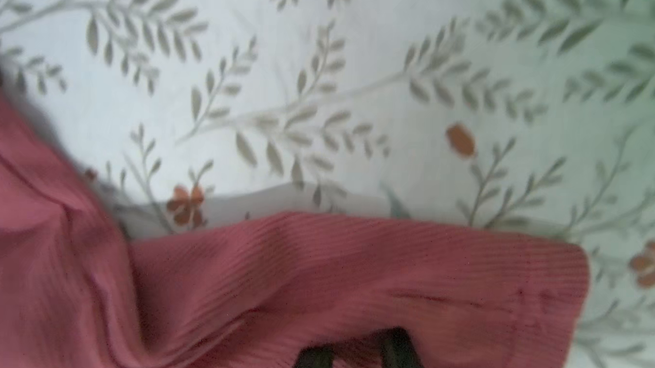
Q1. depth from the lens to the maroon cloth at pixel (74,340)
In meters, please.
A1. 0.098 m, roughly.

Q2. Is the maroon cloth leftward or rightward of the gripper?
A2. Left, I think.

